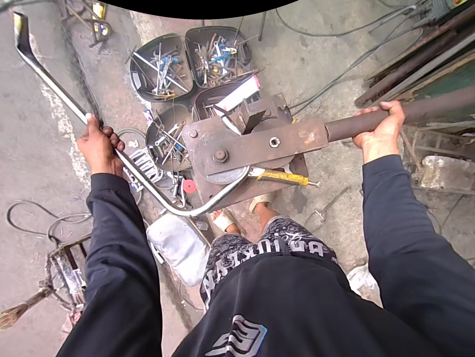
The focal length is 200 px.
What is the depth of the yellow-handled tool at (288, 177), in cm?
51.8
